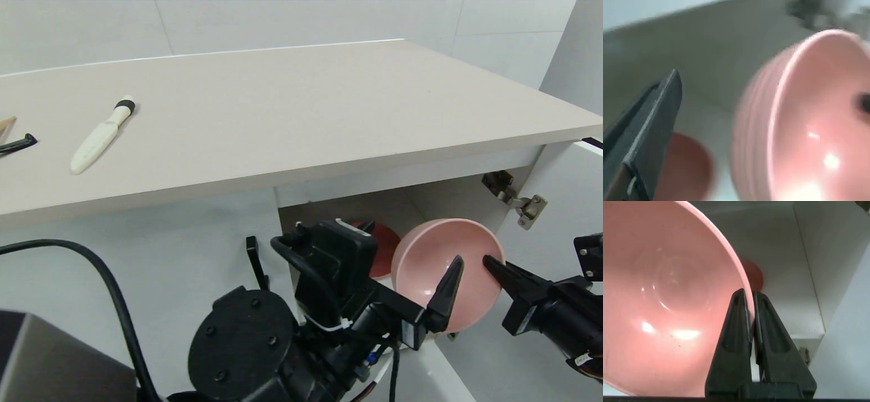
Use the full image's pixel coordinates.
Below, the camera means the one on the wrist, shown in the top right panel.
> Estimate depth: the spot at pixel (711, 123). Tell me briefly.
From the lens, the spot at pixel (711, 123) is about 19.1 in away.
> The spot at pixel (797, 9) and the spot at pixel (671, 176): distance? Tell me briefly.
Between the spot at pixel (797, 9) and the spot at pixel (671, 176), the distance is 9.8 in.
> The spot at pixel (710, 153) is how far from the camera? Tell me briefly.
Looking through the camera, the spot at pixel (710, 153) is about 17.1 in away.
